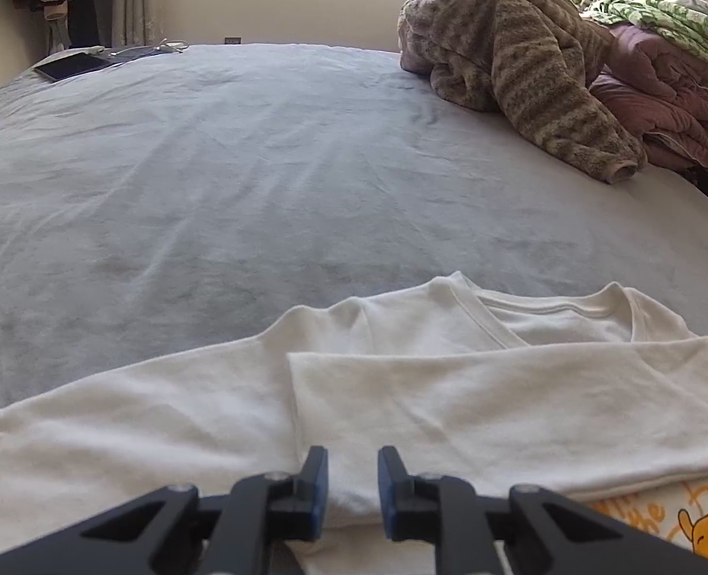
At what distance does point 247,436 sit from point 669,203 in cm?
71.5

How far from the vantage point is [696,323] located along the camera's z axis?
321 mm

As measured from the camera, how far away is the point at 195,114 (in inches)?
21.37

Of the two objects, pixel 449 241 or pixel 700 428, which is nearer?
pixel 700 428

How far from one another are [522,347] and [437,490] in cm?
16.7

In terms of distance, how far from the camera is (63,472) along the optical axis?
149 mm

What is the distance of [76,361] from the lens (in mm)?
204

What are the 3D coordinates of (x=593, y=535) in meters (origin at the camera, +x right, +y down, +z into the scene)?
(0.046, 0.045, 0.066)

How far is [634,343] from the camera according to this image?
262 mm

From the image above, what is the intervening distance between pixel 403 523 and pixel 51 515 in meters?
0.147

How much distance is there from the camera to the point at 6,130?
0.549 meters

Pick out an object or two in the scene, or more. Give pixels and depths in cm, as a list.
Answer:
- tablet [72, 66]: 93.2 cm
- brown striped fleece [522, 66]: 60.2 cm
- white shirt [475, 408]: 21.1 cm
- grey bed [238, 184]: 37.8 cm

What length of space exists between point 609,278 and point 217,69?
80.7cm

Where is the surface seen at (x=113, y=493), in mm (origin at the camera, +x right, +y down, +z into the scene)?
(-99, 81, 147)

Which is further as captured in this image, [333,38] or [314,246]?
[333,38]

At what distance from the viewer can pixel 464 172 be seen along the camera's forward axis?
18.70 inches

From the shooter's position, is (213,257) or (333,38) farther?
(333,38)

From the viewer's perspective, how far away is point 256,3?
1894mm
